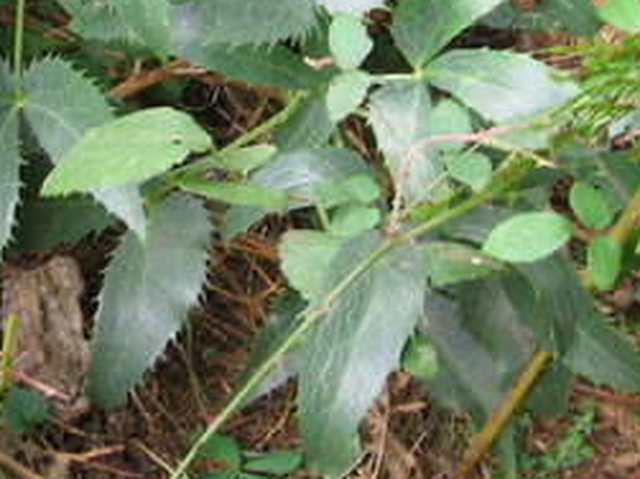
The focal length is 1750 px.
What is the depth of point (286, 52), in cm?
74.1
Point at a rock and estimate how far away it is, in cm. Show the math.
Pixel: (49, 332)
Endpoints: (42, 266), (65, 419)
Span in pixels = sqrt((65 - 42)^2 + (419 - 266)^2) = 155 px
Real span: about 7.6 cm
Distance from the camera = focal length * real span / span in pixels = 1750 * 7.6 / 155 = 85.8 cm
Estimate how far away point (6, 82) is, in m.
0.763
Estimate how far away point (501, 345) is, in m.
0.772
